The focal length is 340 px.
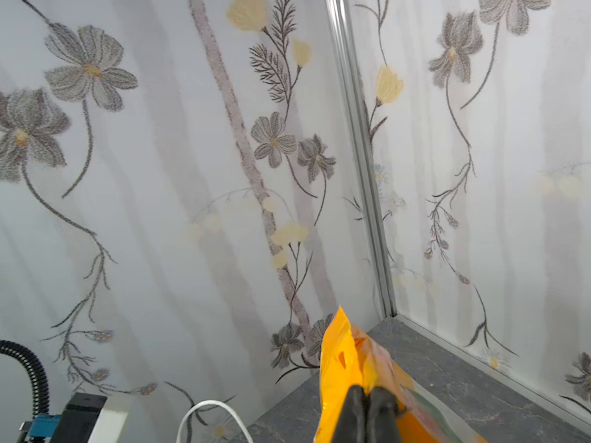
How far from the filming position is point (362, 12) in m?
0.67

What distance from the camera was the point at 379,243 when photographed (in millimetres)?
871

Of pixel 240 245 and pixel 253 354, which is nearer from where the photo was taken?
pixel 240 245

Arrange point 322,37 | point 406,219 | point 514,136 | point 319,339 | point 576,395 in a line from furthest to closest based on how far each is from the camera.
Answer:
1. point 319,339
2. point 406,219
3. point 322,37
4. point 576,395
5. point 514,136

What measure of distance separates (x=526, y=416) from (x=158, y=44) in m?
0.88

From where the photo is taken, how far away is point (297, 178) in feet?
2.46

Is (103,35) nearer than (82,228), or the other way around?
(103,35)

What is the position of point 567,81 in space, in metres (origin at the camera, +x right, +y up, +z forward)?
(0.374, 0.182, 0.397)

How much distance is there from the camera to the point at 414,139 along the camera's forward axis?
0.67 metres

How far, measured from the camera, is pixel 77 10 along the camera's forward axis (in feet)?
1.76

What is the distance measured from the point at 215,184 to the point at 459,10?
508mm

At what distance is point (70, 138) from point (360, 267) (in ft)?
2.06

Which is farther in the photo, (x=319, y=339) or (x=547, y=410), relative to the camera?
(x=319, y=339)

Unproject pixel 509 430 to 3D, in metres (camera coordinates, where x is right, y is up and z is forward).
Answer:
(0.383, -0.353, 0.551)

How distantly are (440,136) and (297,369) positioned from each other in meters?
0.61

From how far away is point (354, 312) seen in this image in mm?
905

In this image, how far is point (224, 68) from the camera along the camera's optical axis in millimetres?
639

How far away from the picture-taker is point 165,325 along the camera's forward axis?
685 mm

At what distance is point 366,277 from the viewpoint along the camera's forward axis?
0.90 metres

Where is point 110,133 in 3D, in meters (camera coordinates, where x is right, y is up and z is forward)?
(-0.273, 0.127, 0.586)

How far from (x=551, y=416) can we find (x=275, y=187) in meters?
0.67

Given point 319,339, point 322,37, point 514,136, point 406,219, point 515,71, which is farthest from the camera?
point 319,339

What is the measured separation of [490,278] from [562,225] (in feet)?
0.62
